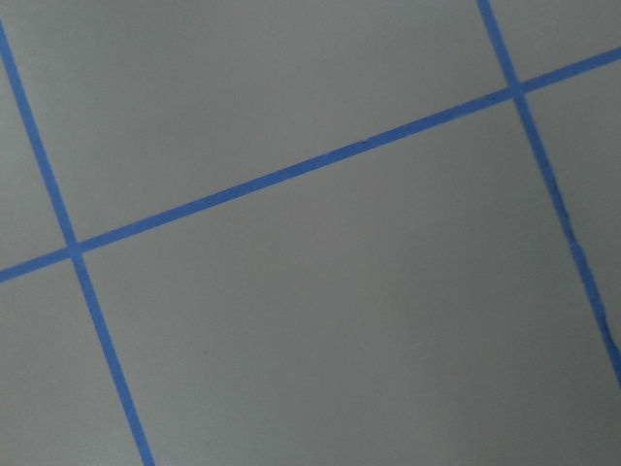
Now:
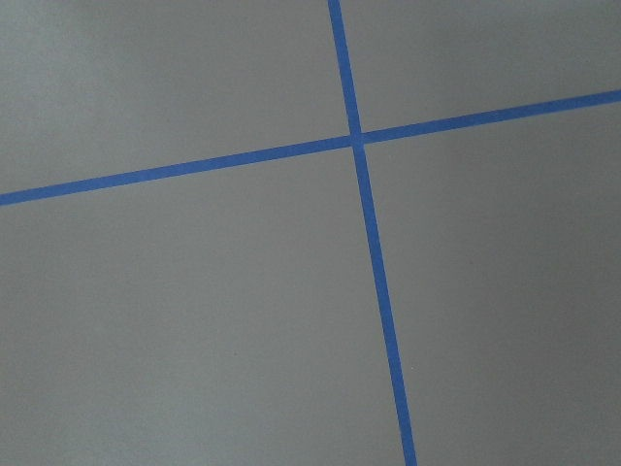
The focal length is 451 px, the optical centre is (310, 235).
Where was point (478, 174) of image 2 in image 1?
[196, 263]
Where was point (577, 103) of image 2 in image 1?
[280, 176]
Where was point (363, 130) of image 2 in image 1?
[79, 240]
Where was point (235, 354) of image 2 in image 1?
out of view
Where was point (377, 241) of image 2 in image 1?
[112, 345]
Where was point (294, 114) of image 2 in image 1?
[11, 236]
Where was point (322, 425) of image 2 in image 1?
out of view
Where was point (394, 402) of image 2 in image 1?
out of view
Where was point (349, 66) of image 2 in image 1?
[54, 180]
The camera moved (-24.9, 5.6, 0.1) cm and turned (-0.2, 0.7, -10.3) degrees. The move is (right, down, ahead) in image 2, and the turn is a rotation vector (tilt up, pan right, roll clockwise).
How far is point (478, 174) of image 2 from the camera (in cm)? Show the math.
Same point in image 1: (196, 263)
Lens distortion: small
Without the rotation = (196, 263) rotated by (0.2, -0.7, 10.3) degrees = (187, 240)
Shift in x = 187 - 478 = -291 px
Pixels from centre = 187 - 310 = -123 px
Depth = (focal length × move right - pixels from centre × move ahead) / shift = (451 × (-24.9) - (-123) × 0.1) / (-291) = (-11229.9 - (-12.3)) / (-291) = -11217.6 / (-291) = 38.5 cm
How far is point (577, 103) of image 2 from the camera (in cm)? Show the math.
Same point in image 1: (280, 176)
Lens distortion: small
Without the rotation = (280, 176) rotated by (0.2, -0.7, 10.3) degrees = (286, 169)
Shift in x = 286 - 577 = -291 px
Pixels from centre = 286 - 310 = -24 px
Depth = (focal length × move right - pixels from centre × move ahead) / shift = (451 × (-24.9) - (-24) × 0.1) / (-291) = (-11229.9 - (-2.4)) / (-291) = -11227.5 / (-291) = 38.6 cm
